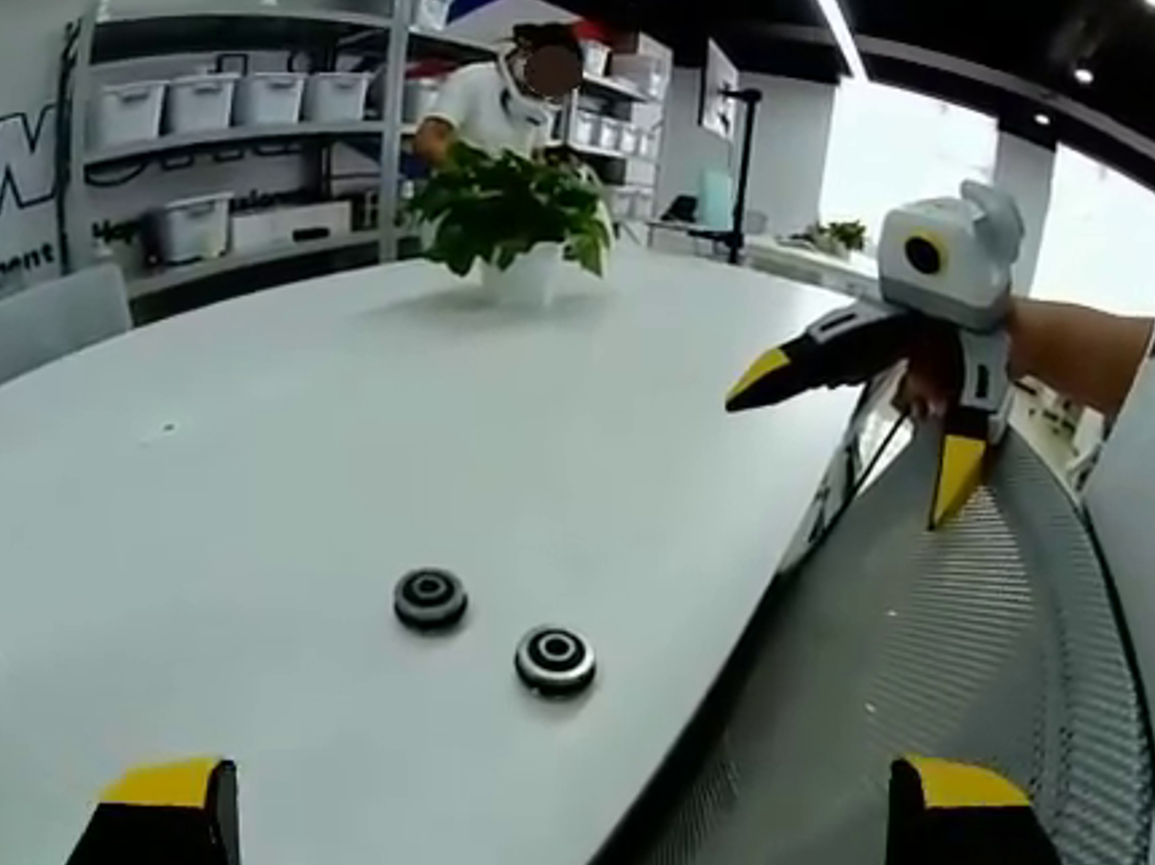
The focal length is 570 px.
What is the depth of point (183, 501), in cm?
40.4
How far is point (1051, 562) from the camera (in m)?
0.168
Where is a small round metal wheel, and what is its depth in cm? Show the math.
Location: (554, 659)
Endpoints: (517, 662), (594, 662)
Span in pixels = 594 - 517 = 77 px
True span ≈ 4.2 cm
Distance from the camera = focal length × true span / span in pixels = 570 × 4.2 / 77 = 31.1 cm
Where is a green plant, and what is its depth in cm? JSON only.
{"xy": [495, 205], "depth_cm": 83.3}
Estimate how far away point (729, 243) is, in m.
2.027
